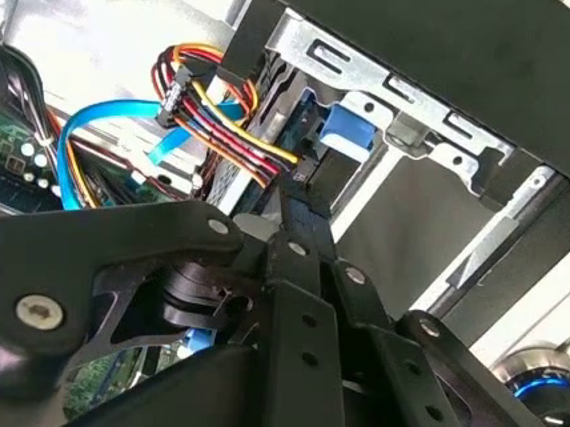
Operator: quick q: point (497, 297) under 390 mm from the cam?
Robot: yes
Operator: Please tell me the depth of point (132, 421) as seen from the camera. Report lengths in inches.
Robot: 2.5 in
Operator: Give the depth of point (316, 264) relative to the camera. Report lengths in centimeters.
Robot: 12.3 cm
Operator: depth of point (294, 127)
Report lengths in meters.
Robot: 0.187 m
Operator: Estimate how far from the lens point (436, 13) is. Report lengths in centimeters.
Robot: 14.2 cm
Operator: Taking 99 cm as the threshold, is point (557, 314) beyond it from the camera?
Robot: no
